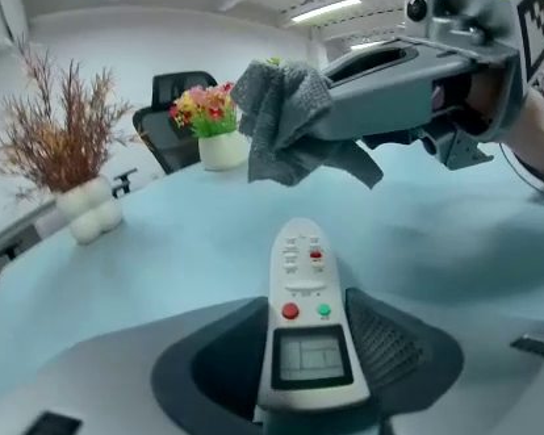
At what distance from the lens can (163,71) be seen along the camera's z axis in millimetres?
2327

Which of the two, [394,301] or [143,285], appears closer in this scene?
[394,301]

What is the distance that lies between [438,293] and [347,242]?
0.08 metres

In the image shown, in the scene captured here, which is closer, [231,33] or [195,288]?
[195,288]

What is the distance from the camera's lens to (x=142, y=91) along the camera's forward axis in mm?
2249

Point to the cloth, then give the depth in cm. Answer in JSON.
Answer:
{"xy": [283, 128], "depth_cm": 9.5}

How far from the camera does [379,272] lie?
0.13 metres

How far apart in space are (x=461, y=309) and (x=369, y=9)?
5.91 m

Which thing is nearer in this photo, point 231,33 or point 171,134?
point 171,134

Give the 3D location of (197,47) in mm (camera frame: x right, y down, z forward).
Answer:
(-1303, -2609, 2488)

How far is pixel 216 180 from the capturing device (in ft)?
1.32

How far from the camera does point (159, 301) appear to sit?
0.16 m

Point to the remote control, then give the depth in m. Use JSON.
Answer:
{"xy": [308, 310], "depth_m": 0.101}

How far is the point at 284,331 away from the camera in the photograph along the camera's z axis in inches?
3.73

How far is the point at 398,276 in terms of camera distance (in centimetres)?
12.1

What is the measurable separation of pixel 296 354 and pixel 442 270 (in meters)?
0.11

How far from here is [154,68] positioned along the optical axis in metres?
2.23

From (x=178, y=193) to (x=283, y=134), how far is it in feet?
1.14

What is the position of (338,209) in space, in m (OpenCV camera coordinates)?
(0.074, -0.008, 0.214)
